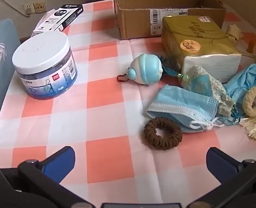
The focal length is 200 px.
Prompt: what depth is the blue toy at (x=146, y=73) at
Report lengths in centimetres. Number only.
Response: 28.5

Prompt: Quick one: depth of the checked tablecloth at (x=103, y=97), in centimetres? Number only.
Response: 30.2

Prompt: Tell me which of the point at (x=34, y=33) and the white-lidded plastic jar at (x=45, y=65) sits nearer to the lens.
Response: white-lidded plastic jar at (x=45, y=65)

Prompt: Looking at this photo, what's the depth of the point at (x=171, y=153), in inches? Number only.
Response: 9.1

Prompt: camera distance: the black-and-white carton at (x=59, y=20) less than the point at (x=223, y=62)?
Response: no

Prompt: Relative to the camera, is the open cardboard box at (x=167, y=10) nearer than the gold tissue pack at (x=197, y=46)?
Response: no

